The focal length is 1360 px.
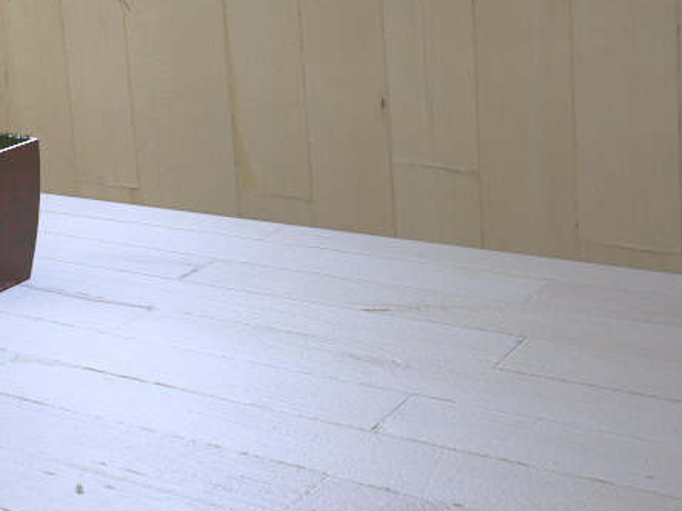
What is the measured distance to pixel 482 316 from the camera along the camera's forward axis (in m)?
2.27

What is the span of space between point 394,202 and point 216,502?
1049mm

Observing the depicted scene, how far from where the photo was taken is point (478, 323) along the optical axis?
2.24 meters

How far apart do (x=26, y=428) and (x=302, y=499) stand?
1.48 ft

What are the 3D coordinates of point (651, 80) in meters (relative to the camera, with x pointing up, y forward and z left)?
(0.30, 2.33, -0.52)

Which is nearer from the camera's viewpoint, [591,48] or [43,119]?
[591,48]

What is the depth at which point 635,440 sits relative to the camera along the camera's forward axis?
184 cm

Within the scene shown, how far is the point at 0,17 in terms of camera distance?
3.04m

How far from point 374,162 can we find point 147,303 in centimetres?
55

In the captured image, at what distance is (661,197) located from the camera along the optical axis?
2388 millimetres

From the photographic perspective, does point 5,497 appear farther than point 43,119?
No

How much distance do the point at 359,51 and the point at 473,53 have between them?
24 centimetres

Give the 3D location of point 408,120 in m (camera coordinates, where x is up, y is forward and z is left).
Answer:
(0.25, 2.59, -0.13)

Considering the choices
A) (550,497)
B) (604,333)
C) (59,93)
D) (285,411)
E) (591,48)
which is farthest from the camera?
(59,93)

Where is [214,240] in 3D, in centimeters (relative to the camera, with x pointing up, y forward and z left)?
(3, 272, 25)

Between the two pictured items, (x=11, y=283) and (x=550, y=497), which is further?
(x=11, y=283)

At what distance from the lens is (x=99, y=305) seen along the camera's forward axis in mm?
2399

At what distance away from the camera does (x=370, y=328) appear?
2239mm

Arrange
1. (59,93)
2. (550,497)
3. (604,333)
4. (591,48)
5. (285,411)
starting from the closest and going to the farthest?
1. (550,497)
2. (285,411)
3. (604,333)
4. (591,48)
5. (59,93)

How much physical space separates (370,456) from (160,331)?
570 millimetres

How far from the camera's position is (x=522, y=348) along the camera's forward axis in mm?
2135

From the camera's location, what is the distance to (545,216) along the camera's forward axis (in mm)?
2507

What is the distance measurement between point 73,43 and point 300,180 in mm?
631
